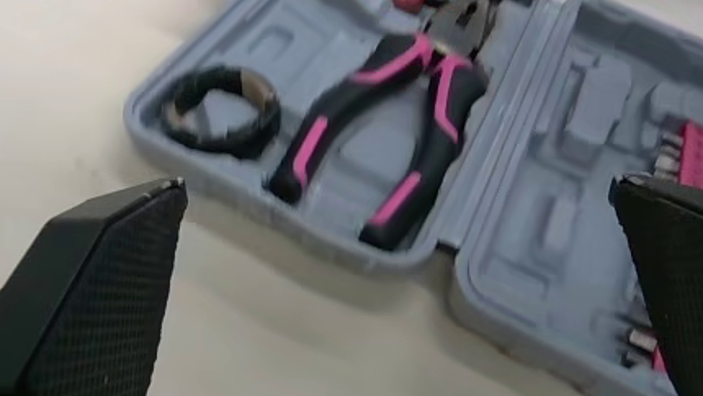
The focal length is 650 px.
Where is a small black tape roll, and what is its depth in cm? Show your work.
Location: (242, 143)
Edges: (168, 98), (280, 122)
Apparent size = √((280 − 168)² + (122 − 98)²) = 115 px
Actual size ≈ 4.2 cm
Depth = focal length × actual size / apparent size = 650 × 4.2 / 115 = 23.7 cm
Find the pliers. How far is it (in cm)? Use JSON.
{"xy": [442, 49], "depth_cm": 27.9}
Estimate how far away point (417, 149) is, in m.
0.247
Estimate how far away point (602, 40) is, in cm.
31.6
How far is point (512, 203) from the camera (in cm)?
23.3
